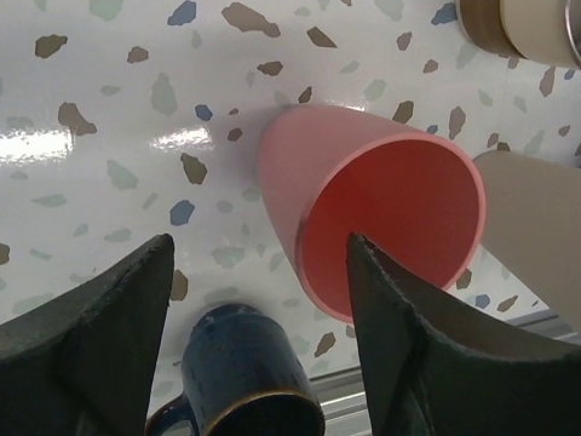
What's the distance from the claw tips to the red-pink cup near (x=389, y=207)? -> 95 mm
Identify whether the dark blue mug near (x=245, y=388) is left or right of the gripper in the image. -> left
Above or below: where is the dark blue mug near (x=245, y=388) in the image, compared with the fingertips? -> below
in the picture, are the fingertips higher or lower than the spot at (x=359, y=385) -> higher
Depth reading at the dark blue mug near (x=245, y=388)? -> 216 mm
